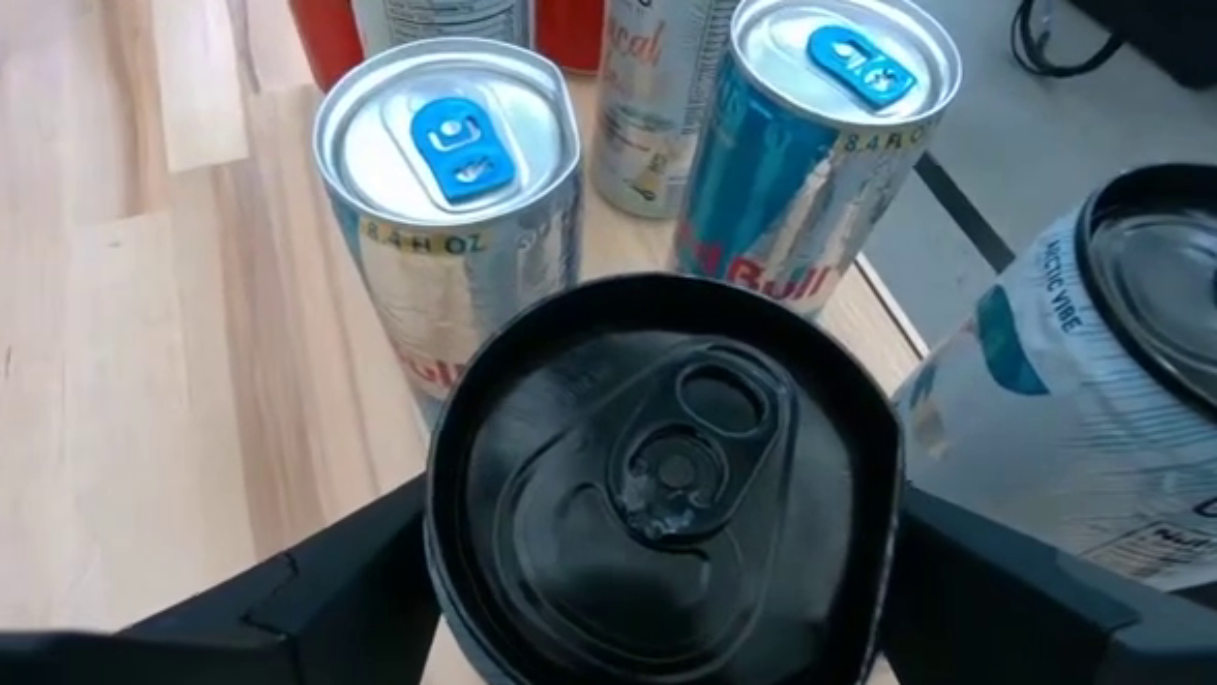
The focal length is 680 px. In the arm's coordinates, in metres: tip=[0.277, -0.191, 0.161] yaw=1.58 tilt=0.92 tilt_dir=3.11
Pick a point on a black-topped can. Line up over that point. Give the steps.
Black-topped can: pixel (657, 487)
Spot straight below the gripper: (656, 490)
Gap right in the image ≈ -0.004 m
Gap up in the image ≈ -0.011 m
Image right, in the arm's axes = (cos(yaw), sin(yaw)) = (cos(1.58), sin(1.58)) = (-0.009, 1.000)
Image up, in the arm's axes = (-sin(yaw), cos(yaw)) = (-1.000, -0.009)
Move = gap right * image right + gap up * image up = -0.004 * (-0.009, 1.000) + (-0.011) * (-1.000, -0.009) = (0.011, -0.004) m
New position = tip + move = (0.277, -0.191) + (0.011, -0.004) = (0.288, -0.195) m
Length of the move = sqrt(0.011^2 + (-0.004)^2) = 0.012 m
Lined up before the move (within 0.02 m)? 0.012 < 0.02, so yes
